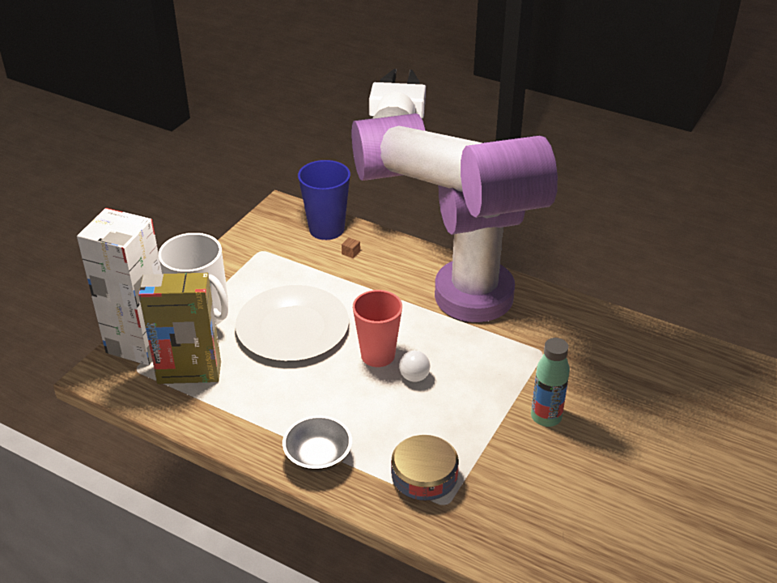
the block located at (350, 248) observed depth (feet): 5.3
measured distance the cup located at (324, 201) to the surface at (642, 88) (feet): 6.6
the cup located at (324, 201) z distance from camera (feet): 5.3
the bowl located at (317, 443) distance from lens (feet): 4.4
